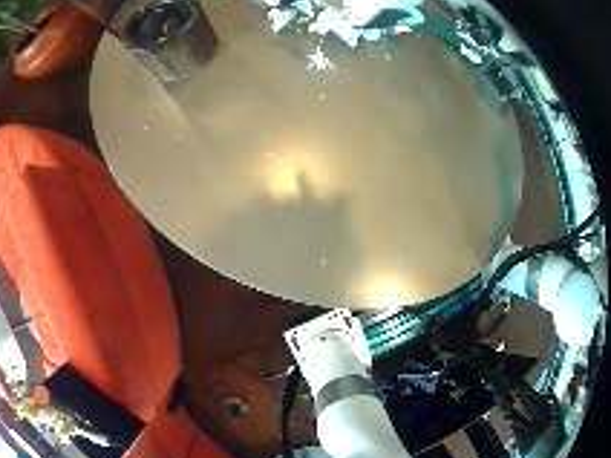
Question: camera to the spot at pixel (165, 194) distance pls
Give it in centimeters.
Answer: ~27.4 cm

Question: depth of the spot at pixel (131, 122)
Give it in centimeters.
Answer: ~26.1 cm

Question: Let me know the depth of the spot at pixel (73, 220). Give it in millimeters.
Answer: ~443 mm

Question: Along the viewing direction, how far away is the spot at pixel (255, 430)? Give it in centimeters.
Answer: ~102.6 cm

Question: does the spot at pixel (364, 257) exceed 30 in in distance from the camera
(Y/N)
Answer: N

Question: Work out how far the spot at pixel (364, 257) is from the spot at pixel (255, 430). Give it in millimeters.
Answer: ~1505 mm

